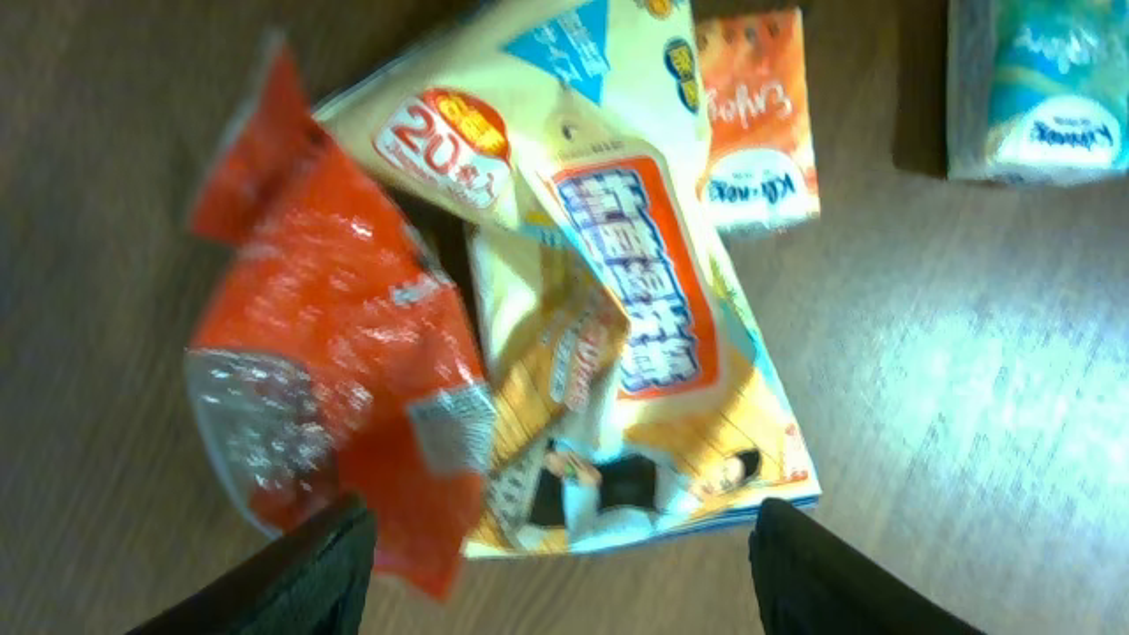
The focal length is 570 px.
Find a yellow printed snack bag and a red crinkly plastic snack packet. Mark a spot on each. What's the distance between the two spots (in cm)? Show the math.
Yellow printed snack bag: pixel (535, 122), depth ≈ 17.5 cm
Red crinkly plastic snack packet: pixel (339, 390), depth ≈ 16.6 cm
Offset across the image ≈ 9.8 cm
Depth offset = 17.5 - 16.6 = 0.9 cm
Distance = √(offset across the image² + depth offset²) = √(9.8² + 0.9²) = 9.8 cm
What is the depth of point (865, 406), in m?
0.228
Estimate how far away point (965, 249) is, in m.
0.230
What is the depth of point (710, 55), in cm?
20.7
